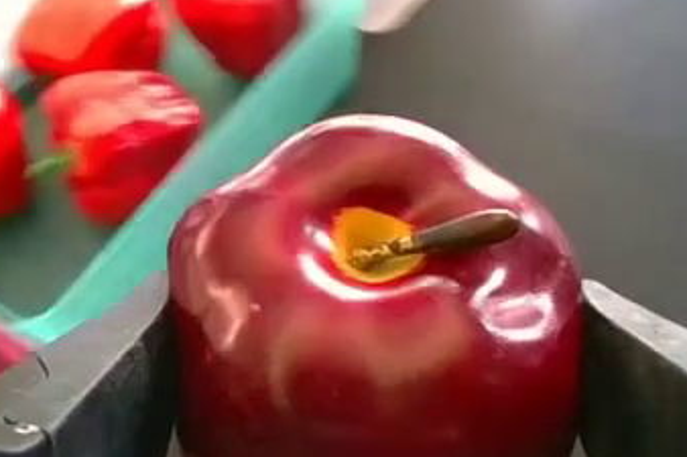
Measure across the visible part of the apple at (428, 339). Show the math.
Real span: about 5.5 cm
Endpoints: (179, 339), (580, 339)
Span in pixels = 580 - 179 = 401 px
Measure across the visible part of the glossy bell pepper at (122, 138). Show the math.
Real span: about 7.4 cm
Endpoints: (62, 162), (201, 108)
Span in pixels = sqrt((201 - 62)^2 + (162 - 108)^2) = 149 px
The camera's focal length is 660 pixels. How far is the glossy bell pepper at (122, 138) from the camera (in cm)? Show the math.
Distance = focal length * real span / span in pixels = 660 * 7.4 / 149 = 32.8 cm
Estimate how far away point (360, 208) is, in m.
0.095
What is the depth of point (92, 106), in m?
0.319
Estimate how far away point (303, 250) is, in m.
0.088
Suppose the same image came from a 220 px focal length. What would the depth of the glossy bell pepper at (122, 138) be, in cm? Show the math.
Distance = focal length * real span / span in pixels = 220 * 7.4 / 149 = 10.9 cm
